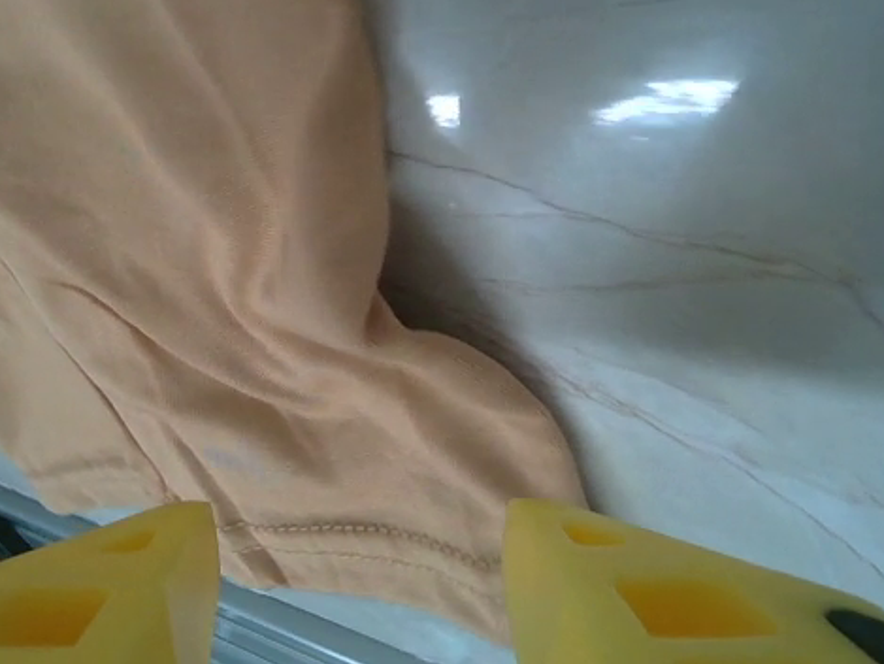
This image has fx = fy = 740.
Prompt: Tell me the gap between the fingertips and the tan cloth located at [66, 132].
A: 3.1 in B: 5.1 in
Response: A

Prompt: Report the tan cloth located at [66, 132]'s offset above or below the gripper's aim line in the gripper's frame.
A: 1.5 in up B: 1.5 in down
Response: A

